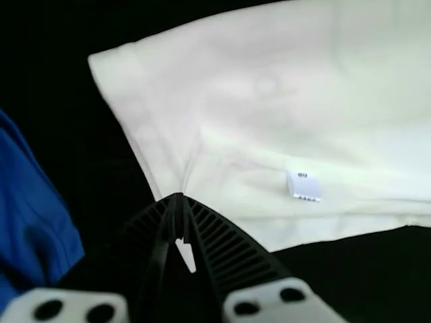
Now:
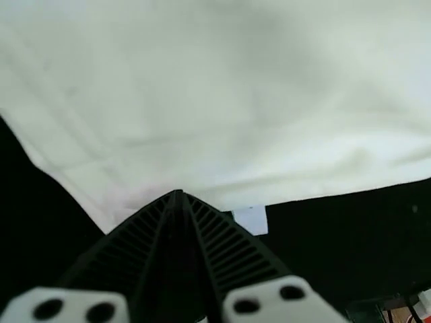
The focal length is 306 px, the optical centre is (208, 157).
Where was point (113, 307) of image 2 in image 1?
on the gripper
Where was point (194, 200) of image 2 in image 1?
on the gripper
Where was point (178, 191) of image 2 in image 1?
on the gripper
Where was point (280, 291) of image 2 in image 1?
on the gripper
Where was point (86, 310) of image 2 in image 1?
on the gripper
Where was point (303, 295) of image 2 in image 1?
on the gripper
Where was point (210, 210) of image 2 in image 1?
on the gripper
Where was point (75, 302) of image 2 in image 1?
on the gripper
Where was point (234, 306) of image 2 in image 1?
on the gripper
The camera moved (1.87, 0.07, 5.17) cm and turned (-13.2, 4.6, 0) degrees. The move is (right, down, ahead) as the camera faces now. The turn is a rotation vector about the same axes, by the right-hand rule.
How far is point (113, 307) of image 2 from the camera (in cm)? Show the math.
In image 1: it moves with the camera, so can't triangulate
Estimated depth ≈ 7.1 cm
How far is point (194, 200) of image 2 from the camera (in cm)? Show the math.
In image 1: it moves with the camera, so can't triangulate
Estimated depth ≈ 12.2 cm
